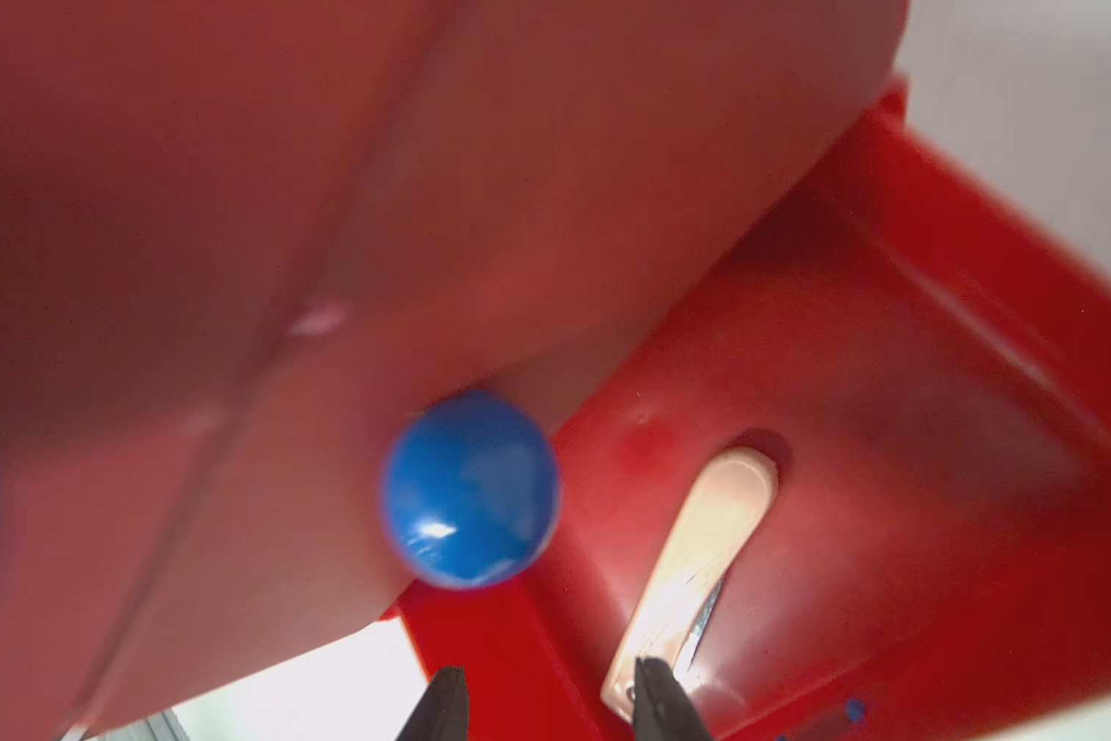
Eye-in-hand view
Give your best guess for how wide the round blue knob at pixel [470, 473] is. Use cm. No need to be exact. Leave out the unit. 3
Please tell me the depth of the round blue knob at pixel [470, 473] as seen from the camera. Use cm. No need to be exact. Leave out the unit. 8
